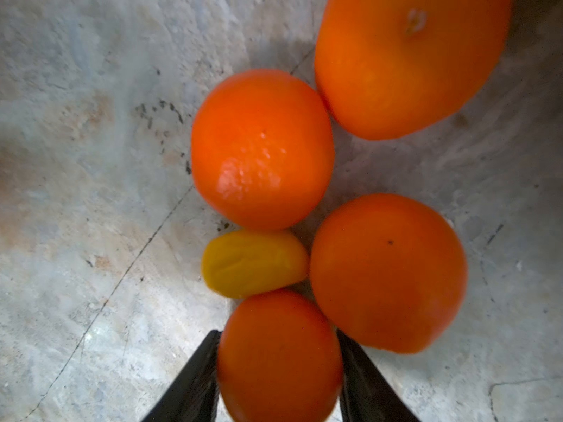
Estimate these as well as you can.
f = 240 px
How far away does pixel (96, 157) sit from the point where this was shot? 9.8cm
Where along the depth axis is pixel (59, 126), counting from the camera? 9.7cm
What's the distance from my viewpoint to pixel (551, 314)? 8.8cm
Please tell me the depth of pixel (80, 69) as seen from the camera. 9.1cm
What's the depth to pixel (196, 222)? 9.8cm
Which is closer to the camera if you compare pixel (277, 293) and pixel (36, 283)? pixel (277, 293)
